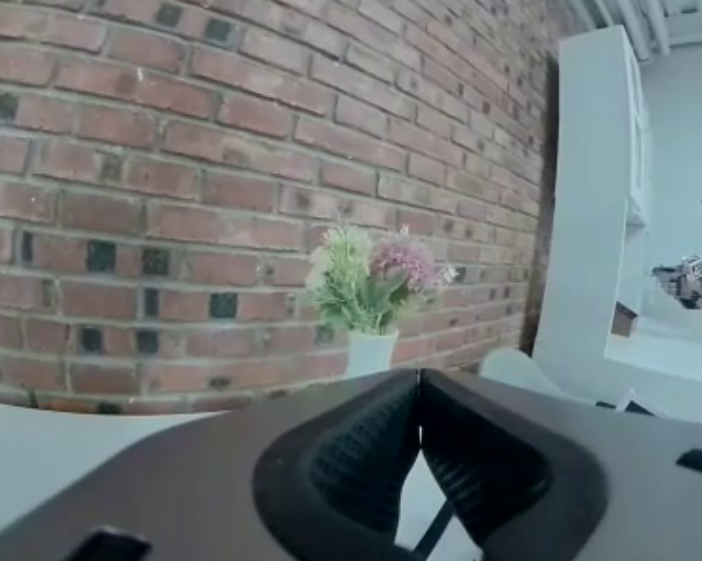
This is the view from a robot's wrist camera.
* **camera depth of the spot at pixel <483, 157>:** 69 cm
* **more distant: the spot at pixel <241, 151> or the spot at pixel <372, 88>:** The spot at pixel <372, 88>
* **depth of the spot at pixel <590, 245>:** 74 cm
